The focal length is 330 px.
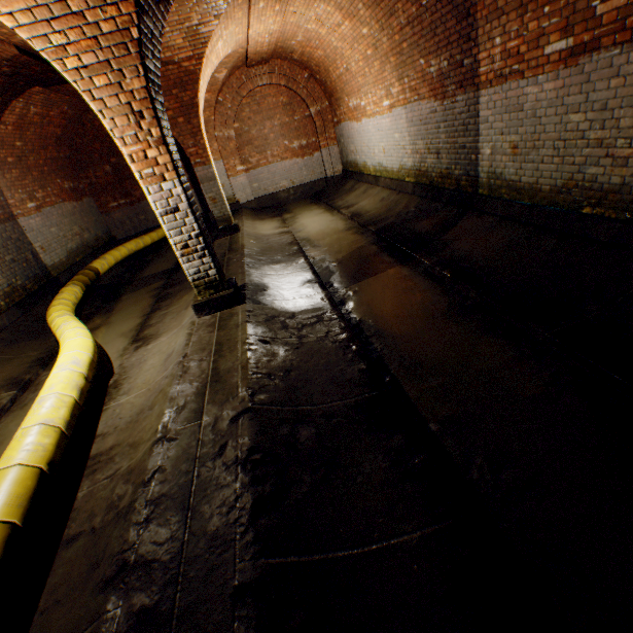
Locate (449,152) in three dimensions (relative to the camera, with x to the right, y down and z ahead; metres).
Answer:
(2.54, -3.13, 6.26)

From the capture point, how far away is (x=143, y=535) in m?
2.08

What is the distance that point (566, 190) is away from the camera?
4.15 m

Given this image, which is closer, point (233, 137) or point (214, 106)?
point (214, 106)

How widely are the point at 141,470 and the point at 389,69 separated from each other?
28.4 ft

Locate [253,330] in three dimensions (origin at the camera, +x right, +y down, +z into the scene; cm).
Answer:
(-79, 18, 413)

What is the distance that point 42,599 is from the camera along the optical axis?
2214 millimetres

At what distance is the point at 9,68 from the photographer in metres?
6.20

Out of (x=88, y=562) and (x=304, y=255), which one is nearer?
(x=88, y=562)

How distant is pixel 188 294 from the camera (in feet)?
20.9

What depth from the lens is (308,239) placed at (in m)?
8.63

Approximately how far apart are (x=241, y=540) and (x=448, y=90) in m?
6.99

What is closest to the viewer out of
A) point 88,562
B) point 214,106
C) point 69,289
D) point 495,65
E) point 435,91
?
point 88,562

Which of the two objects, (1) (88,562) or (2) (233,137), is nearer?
(1) (88,562)

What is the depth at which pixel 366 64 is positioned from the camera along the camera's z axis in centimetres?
801

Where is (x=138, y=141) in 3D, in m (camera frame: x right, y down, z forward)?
(-2.02, -1.99, 3.75)

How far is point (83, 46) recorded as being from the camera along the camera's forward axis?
3166 mm

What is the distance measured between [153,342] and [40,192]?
7.77 m

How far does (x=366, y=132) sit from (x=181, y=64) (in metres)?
5.26

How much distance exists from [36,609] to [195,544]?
4.14 ft

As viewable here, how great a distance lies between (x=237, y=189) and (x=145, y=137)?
32.5 feet

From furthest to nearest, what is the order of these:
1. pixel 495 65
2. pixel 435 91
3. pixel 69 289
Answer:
pixel 69 289
pixel 435 91
pixel 495 65

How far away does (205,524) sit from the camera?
2.05 m
